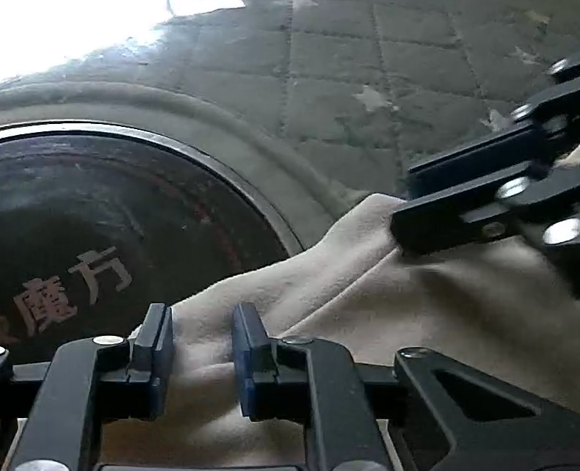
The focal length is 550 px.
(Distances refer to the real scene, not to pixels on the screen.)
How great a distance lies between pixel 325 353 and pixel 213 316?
0.250 feet

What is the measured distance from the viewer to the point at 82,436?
69 mm

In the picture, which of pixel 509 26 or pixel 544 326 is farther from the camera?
pixel 509 26

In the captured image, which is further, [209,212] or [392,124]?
[392,124]

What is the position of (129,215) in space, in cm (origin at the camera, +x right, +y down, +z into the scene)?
(-6.7, -0.8, 22.3)

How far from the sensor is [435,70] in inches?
12.03

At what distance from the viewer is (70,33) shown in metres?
0.32

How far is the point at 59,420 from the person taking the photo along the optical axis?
7.3cm

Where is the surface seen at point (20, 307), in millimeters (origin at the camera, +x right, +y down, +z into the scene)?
(-102, 29, 189)

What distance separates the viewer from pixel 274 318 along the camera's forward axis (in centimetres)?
17.7

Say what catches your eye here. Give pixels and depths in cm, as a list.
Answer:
- round table (346, 52): 31.3 cm
- cream fleece garment (456, 331): 17.4 cm

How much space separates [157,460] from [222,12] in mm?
292

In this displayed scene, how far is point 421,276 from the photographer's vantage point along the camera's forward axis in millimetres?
181

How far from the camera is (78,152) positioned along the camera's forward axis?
246 mm

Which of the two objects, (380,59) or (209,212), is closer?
(209,212)

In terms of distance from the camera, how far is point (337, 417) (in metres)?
0.08

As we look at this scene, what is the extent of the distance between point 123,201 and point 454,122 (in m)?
0.17
